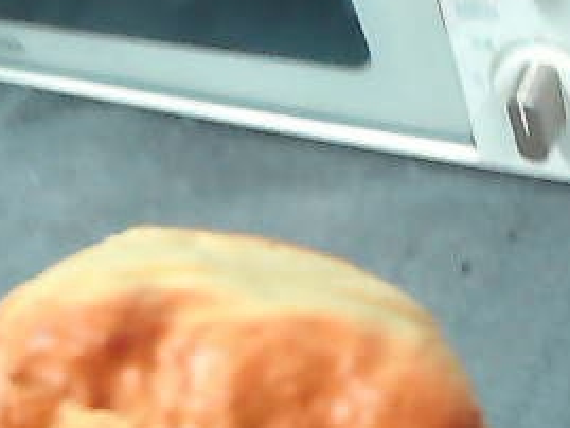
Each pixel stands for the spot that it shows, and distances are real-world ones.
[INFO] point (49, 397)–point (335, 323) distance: 1.0 inches
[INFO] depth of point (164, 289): 3.4 inches
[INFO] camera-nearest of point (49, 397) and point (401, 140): Point (49, 397)
